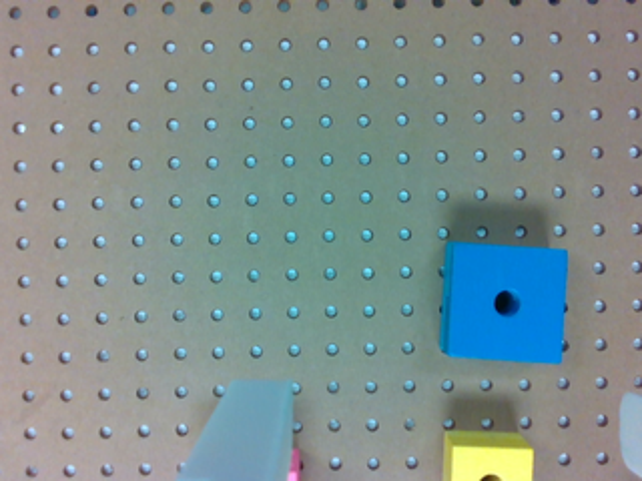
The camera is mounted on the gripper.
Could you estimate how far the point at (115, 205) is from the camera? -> Roughly 40.4 cm.
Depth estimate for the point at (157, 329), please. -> Roughly 40.5 cm.
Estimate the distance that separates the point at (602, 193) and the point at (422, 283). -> Roughly 13.2 cm.
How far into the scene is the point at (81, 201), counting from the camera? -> Roughly 40.4 cm.
